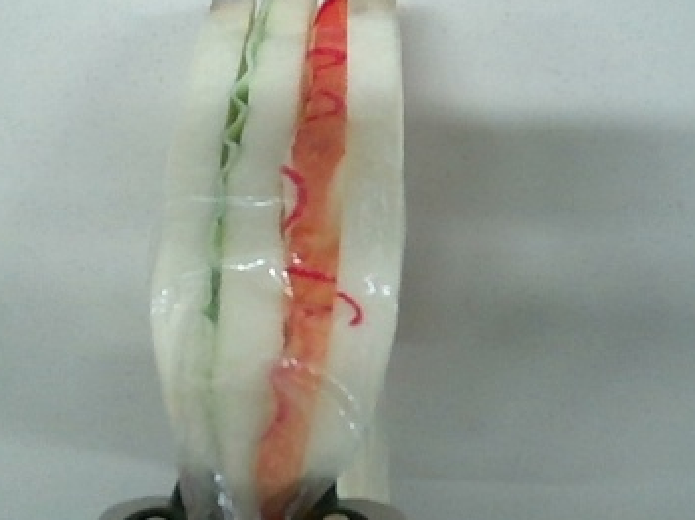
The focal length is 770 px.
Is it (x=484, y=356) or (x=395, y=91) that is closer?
(x=395, y=91)

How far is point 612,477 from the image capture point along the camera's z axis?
0.878ft

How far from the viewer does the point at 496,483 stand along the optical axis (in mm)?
269

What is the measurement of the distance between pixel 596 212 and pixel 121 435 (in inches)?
6.83

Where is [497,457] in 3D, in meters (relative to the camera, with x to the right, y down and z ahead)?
(0.051, 0.067, 0.266)

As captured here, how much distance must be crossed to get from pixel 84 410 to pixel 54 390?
1.2 centimetres

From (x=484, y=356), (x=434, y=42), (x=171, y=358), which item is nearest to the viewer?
(x=171, y=358)

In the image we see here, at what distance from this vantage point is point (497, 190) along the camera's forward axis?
234mm

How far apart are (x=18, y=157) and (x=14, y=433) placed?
9.9cm

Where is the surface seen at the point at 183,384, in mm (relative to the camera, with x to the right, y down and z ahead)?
(-28, 21, 131)

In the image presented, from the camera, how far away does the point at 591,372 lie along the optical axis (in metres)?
0.25

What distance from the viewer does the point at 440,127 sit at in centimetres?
22.7

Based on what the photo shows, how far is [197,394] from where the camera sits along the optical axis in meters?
0.13

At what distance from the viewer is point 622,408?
0.26 meters

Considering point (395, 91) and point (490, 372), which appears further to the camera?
point (490, 372)

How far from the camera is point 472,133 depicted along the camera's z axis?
228mm

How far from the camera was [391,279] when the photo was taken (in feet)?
0.46

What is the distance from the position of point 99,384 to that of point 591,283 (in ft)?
0.54

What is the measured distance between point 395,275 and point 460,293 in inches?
4.26

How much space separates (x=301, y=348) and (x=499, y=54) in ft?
0.41

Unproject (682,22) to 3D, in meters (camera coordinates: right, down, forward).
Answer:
(0.095, -0.068, 0.217)

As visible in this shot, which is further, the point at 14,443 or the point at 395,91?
the point at 14,443

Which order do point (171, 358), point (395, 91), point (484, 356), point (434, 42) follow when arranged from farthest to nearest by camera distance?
point (484, 356) → point (434, 42) → point (395, 91) → point (171, 358)
